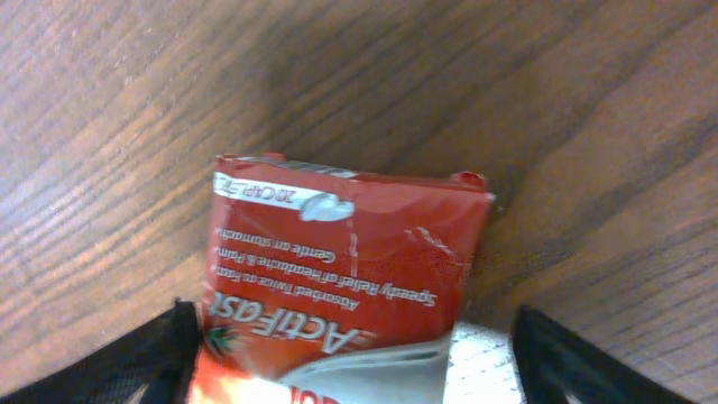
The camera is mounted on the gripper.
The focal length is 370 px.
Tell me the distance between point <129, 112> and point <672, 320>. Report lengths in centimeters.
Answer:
19.0 centimeters
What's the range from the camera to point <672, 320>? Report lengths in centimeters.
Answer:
9.9 centimeters
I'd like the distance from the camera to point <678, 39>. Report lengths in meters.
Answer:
0.095 meters
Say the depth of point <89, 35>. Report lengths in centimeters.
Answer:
14.1 centimeters
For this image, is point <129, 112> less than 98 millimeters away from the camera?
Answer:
nope
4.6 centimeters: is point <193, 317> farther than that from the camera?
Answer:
yep
